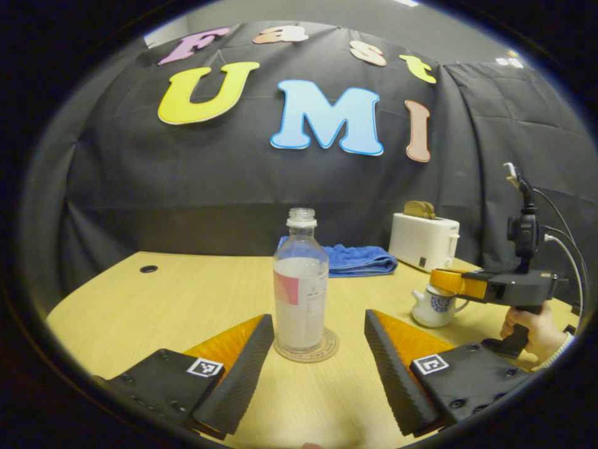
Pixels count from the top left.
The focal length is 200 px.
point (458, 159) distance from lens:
0.663 meters.
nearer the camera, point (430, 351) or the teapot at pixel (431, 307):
Point (430, 351).
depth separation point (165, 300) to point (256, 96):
0.197 meters.
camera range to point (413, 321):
0.279 meters.
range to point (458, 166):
0.665 meters.
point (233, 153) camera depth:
0.554 meters.
